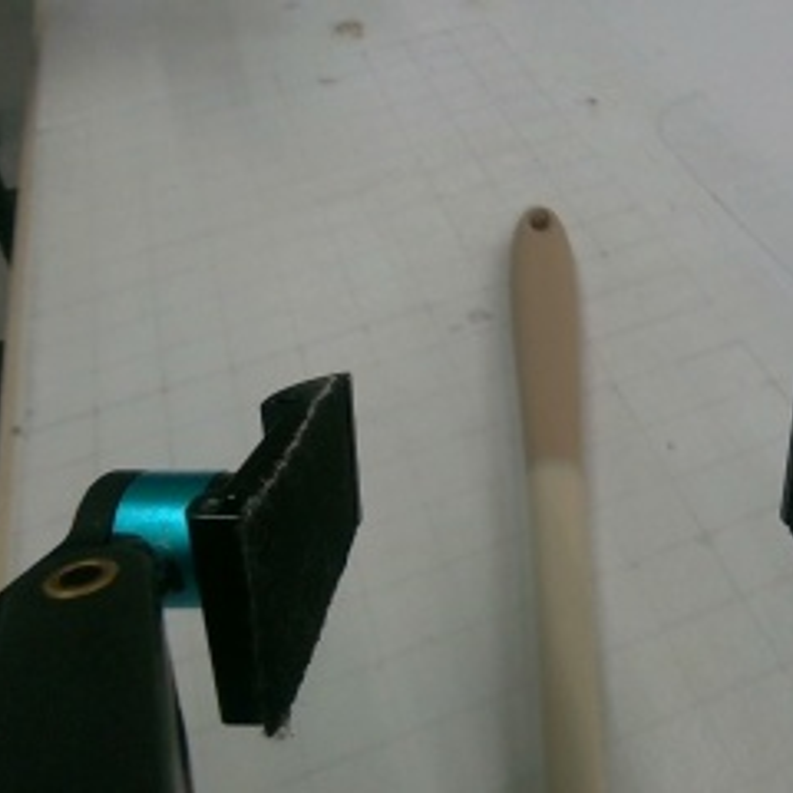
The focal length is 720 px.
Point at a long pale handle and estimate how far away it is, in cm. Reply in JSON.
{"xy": [543, 269], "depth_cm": 25.5}
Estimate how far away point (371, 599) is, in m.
0.197
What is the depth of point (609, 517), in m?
0.208
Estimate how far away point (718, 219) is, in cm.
28.2
